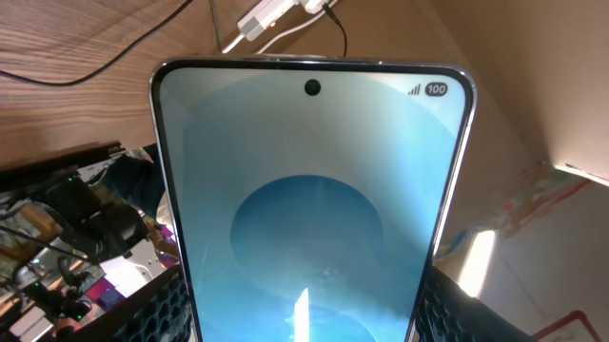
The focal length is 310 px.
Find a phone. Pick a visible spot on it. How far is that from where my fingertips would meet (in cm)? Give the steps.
Where the fingertips would meet: at (302, 280), depth ≈ 9.5 cm
Phone: at (311, 145), depth ≈ 7.0 cm
Ahead = object depth - fingertip depth = 7.0 - 9.5 = -2.5 cm
Right of the fingertips ≈ 0.2 cm
Down from the fingertips ≈ -4.0 cm
Distance = √(ahead² + right² + down²) = √((-2.5)² + 0.2² + (-4.0)²) = 4.7 cm
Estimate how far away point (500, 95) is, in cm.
85.4
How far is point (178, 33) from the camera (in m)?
0.384
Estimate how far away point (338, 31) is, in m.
0.860
